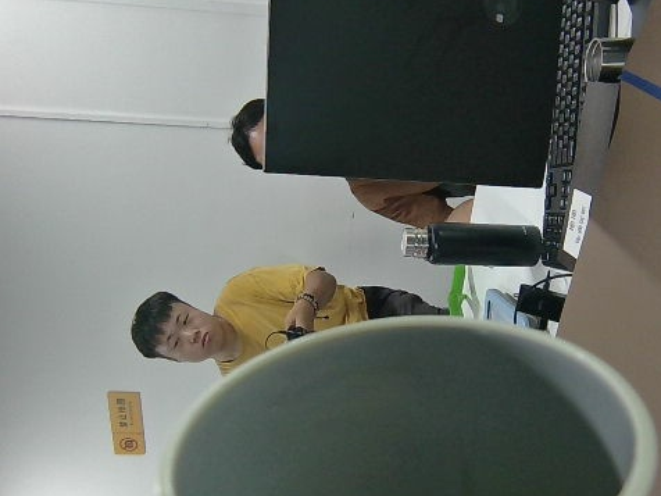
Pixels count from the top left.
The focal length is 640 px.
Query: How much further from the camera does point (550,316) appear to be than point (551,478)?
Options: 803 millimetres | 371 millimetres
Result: 803 millimetres
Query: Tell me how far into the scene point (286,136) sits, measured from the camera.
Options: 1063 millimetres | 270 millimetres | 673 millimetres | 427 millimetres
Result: 673 millimetres
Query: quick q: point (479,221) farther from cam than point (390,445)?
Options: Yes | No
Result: Yes
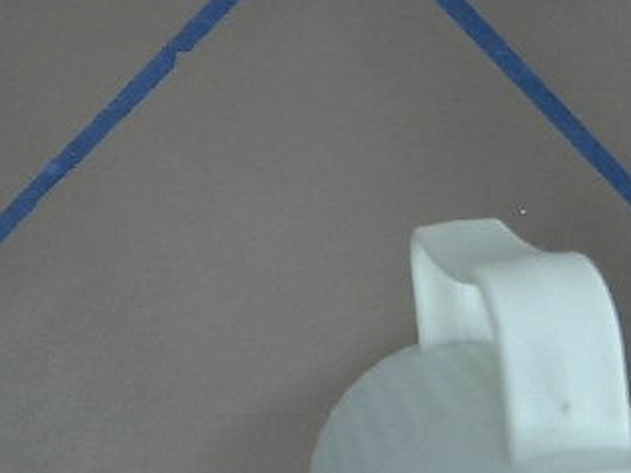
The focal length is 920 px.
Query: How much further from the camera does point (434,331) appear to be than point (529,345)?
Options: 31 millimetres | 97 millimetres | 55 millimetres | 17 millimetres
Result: 55 millimetres
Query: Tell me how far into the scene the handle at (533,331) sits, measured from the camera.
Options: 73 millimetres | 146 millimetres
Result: 146 millimetres
